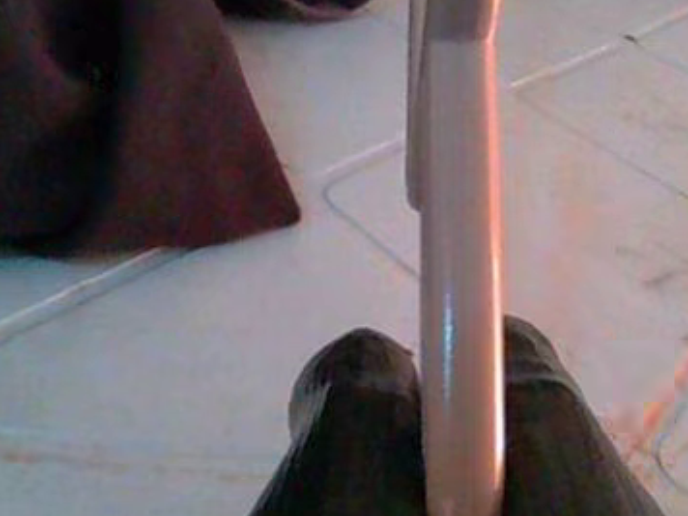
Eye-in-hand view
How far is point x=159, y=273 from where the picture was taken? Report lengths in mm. Around 174 millimeters.
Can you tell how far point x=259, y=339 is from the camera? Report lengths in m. Estimated at 0.162 meters.
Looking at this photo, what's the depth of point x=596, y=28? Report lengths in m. I'd estimate 0.362 meters.
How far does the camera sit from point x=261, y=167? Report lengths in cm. Approximately 19.4 centimeters.
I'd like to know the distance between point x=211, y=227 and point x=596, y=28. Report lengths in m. Approximately 0.248 meters.
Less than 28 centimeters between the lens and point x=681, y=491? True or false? True.
